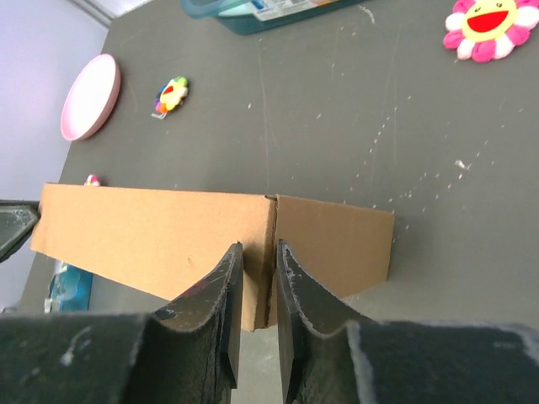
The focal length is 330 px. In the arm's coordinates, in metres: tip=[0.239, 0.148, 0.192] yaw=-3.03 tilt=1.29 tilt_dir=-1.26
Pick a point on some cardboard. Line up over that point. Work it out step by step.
Cardboard: at (152, 240)
Going straight down, the gripper lands at: (321, 269)
Error right in the picture ≈ -0.074 m
Error up in the picture ≈ 0.014 m
Picture right, in the arm's axes = (cos(yaw), sin(yaw)) = (cos(-3.03), sin(-3.03)) = (-0.994, -0.111)
Picture up, in the arm's axes = (-sin(yaw), cos(yaw)) = (0.111, -0.994)
Move = error right · picture right + error up · picture up = -0.074 · (-0.994, -0.111) + 0.014 · (0.111, -0.994) = (0.075, -0.006) m
Target = tip + move = (0.239, 0.148) + (0.075, -0.006) = (0.314, 0.142) m
Length of the move = √(0.075² + (-0.006)²) = 0.075 m
Lined up to begin with (within 0.02 m)? 0.075 ≥ 0.02, so no
